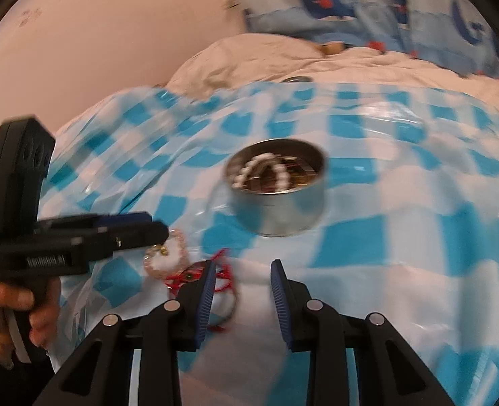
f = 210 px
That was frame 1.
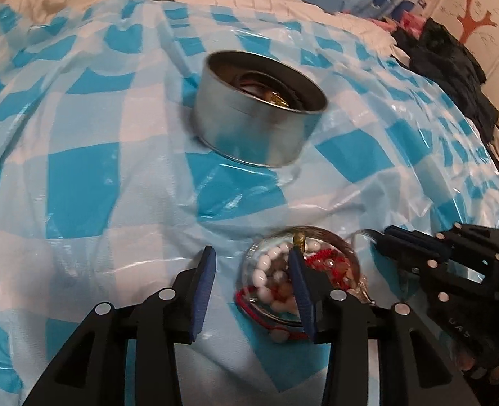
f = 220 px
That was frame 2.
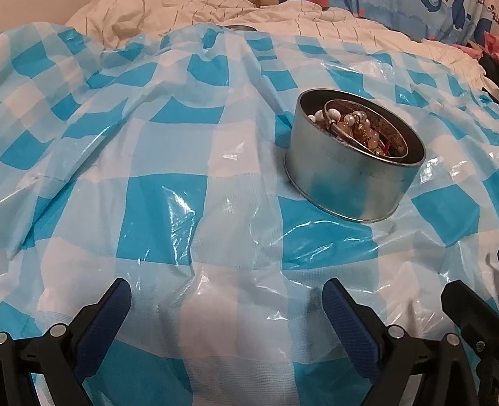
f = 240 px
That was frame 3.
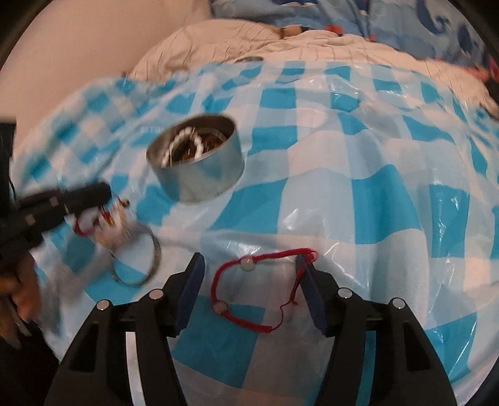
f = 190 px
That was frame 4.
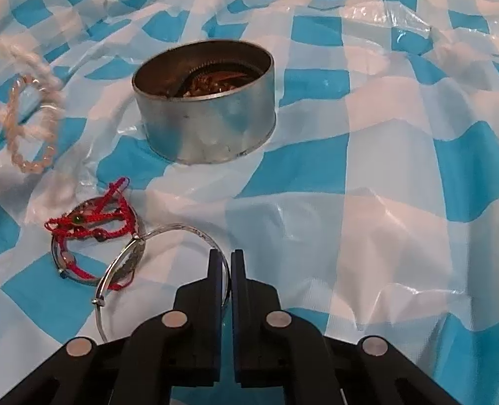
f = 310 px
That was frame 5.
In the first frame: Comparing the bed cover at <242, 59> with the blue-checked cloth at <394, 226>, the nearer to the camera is the blue-checked cloth.
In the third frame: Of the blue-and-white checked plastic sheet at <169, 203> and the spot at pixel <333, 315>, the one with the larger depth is the blue-and-white checked plastic sheet at <169, 203>.
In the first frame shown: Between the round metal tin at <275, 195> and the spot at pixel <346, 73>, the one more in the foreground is the round metal tin at <275, 195>.
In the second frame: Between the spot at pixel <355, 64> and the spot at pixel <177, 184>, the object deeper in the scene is the spot at pixel <355, 64>.
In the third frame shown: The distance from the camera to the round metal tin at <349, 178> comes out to 0.124m.
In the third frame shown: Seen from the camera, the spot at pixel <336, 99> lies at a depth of 0.158m.
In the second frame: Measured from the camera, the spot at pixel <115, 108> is 0.120m away.
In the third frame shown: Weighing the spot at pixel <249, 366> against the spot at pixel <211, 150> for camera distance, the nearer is the spot at pixel <249, 366>.
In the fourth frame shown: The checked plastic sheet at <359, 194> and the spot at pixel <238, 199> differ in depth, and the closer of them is the checked plastic sheet at <359, 194>.
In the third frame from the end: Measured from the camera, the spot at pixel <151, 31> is 0.499m away.
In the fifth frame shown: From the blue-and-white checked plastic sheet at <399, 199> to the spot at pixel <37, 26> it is 0.520m.
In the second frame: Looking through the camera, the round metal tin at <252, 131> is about 0.129m away.
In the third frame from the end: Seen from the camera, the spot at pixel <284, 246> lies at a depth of 0.127m.
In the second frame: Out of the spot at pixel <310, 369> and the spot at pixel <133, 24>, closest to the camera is the spot at pixel <310, 369>.
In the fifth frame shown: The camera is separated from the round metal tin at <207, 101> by 0.160m.
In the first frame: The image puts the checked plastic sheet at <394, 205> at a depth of 0.139m.
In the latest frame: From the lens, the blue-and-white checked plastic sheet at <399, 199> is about 0.133m away.
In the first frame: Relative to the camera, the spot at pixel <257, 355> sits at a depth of 0.111m.
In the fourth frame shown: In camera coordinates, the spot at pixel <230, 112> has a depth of 0.264m.
